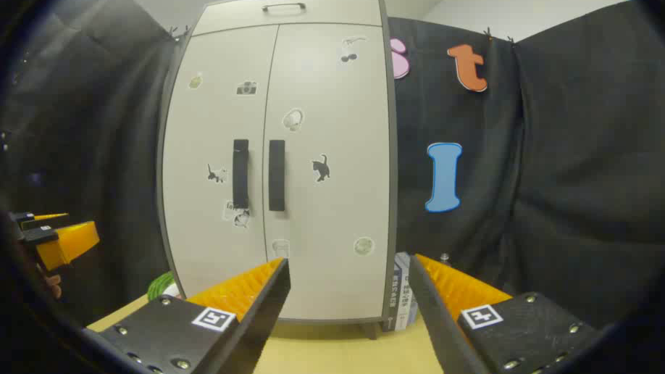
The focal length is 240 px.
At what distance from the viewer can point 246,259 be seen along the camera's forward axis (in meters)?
0.494

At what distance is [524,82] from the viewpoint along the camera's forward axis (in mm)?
693

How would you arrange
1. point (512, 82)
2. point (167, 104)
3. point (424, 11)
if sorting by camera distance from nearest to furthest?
point (167, 104), point (512, 82), point (424, 11)

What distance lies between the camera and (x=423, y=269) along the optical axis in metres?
0.125

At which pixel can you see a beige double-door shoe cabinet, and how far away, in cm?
(279, 166), 42.3 cm

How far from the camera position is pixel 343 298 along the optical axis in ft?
1.601

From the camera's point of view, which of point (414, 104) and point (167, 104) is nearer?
point (167, 104)

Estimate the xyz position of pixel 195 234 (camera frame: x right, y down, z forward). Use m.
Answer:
(-0.326, 0.136, 0.474)

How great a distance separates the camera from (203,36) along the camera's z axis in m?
0.403

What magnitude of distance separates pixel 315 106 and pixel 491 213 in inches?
35.52

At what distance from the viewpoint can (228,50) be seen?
1.400ft

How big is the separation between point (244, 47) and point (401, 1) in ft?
8.734

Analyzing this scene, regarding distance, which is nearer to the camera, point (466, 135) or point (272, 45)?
point (272, 45)

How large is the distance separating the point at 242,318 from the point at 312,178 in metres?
0.387

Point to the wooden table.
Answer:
[348, 361]

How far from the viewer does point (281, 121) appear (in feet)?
1.477

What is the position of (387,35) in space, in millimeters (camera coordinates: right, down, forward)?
(130, -414, 440)

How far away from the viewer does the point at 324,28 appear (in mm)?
436

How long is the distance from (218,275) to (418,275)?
537 millimetres
